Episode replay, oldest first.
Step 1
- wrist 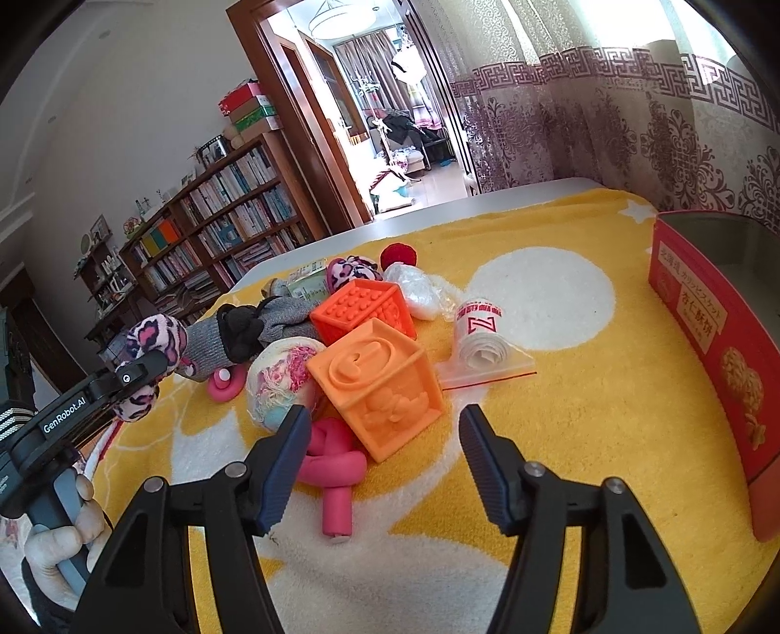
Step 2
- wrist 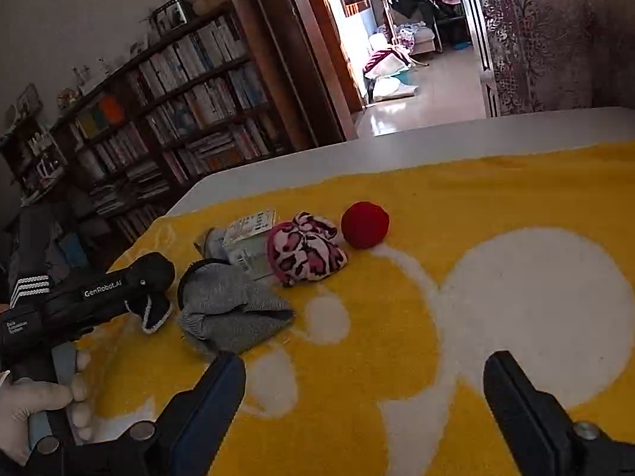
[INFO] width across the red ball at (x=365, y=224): 4cm
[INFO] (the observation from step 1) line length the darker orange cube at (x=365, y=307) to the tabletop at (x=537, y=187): 45cm
